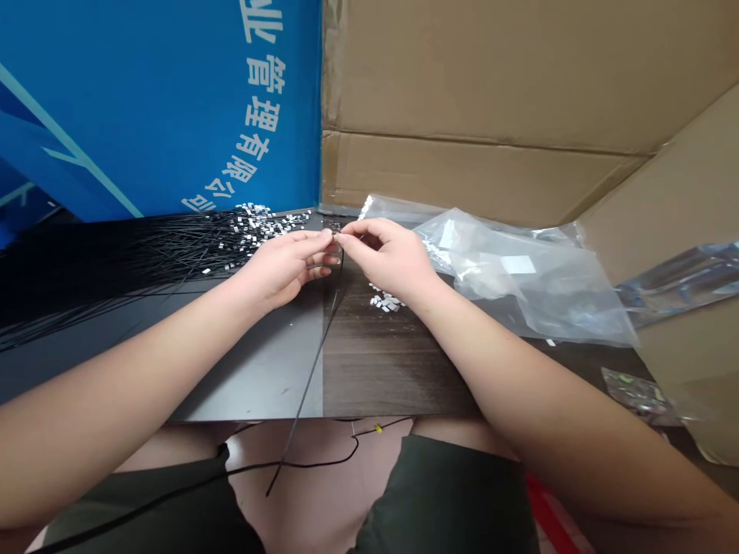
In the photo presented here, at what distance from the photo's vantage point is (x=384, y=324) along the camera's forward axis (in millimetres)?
313

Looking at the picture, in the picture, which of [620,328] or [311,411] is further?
[620,328]

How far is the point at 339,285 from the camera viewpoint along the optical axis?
1.167ft

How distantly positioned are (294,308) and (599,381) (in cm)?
36.2

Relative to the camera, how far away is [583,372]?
31.2 centimetres

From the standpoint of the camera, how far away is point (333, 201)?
46.5cm

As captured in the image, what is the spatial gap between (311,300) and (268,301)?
0.089 meters

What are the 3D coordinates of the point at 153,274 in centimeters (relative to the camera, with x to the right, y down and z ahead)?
(-30.7, -0.5, 30.8)

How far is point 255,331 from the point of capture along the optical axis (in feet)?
0.925

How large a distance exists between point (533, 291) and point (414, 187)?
28.8 cm

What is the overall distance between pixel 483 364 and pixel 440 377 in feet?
0.203

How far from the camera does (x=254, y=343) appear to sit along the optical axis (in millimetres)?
267

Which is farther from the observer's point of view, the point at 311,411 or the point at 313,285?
the point at 313,285

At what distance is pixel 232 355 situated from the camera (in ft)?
0.831

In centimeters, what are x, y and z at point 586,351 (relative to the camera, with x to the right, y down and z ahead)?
(25.7, 11.9, 33.3)

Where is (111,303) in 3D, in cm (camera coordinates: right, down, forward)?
(-33.5, 4.5, 27.3)

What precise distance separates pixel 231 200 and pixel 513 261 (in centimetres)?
48.4

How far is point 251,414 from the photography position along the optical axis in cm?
21.2

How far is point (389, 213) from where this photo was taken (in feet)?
1.456

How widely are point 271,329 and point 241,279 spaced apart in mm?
103
